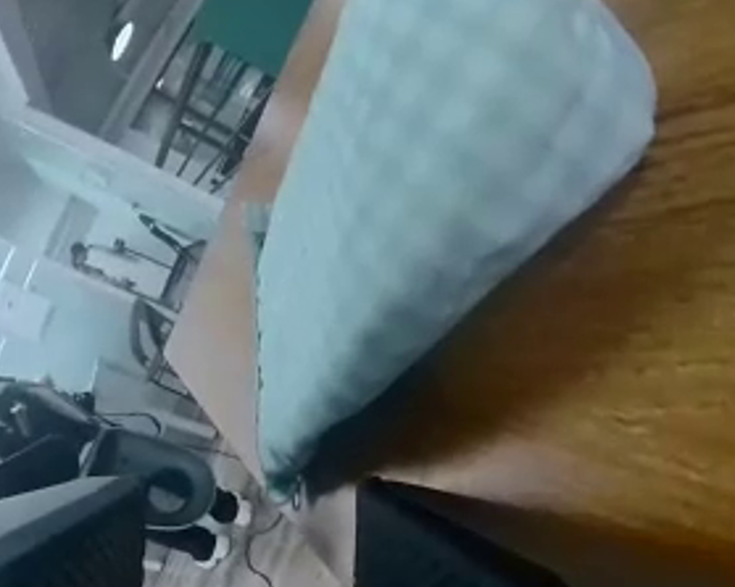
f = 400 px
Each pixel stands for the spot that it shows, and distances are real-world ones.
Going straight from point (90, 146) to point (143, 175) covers 1.6 feet.
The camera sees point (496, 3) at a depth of 0.2 feet.
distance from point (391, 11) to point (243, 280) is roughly 0.8 feet
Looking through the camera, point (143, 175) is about 8.8 feet away.
